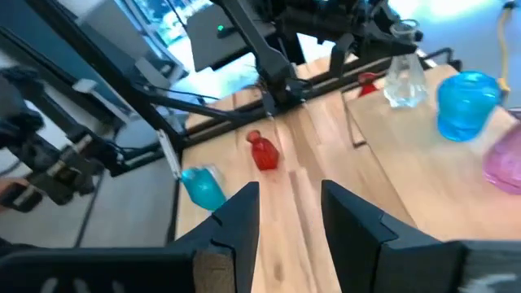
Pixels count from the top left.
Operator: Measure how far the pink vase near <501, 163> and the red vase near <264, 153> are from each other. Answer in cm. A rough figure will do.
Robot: approx. 44 cm
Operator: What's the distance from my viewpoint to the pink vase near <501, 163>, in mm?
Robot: approx. 318 mm
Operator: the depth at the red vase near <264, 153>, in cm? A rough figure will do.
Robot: approx. 65 cm
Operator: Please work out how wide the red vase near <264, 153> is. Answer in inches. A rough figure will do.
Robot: approx. 2 in
